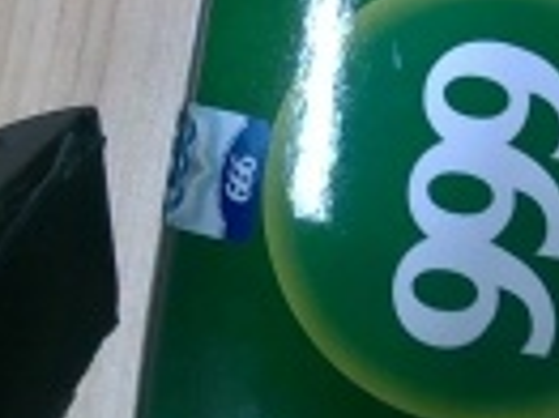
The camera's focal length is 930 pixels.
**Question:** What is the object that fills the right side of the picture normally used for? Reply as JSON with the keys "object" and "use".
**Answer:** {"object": "box", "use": "packaging and holding a product"}

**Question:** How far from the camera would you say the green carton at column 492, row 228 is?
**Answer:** 4.3 inches

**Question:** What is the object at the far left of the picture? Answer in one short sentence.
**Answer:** It is a black, angular object, probably part of the gripper.

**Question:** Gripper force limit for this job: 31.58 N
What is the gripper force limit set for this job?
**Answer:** 31.58 N

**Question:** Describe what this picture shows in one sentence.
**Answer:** A shiny green box with large pale digits printed on it and a small blue-and-white seal on its edge lies on a light wood-look surface, with a dark object at the left.

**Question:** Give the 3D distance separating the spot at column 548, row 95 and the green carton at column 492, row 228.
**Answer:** 0.7 inches

